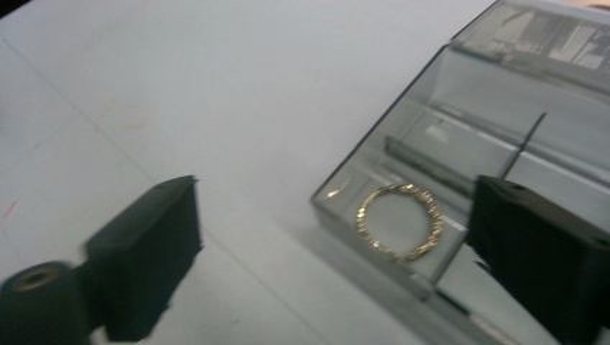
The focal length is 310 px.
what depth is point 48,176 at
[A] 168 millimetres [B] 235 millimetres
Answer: [B] 235 millimetres
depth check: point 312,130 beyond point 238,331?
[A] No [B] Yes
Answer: [B] Yes
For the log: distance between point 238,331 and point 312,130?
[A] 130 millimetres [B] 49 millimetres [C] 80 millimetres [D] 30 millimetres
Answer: [A] 130 millimetres
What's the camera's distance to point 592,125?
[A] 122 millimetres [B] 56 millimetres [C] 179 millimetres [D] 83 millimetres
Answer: [C] 179 millimetres
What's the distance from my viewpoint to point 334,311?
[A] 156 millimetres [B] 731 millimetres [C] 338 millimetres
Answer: [A] 156 millimetres
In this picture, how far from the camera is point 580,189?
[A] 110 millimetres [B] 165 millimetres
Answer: [B] 165 millimetres
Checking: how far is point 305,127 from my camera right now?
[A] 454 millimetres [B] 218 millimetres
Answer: [B] 218 millimetres
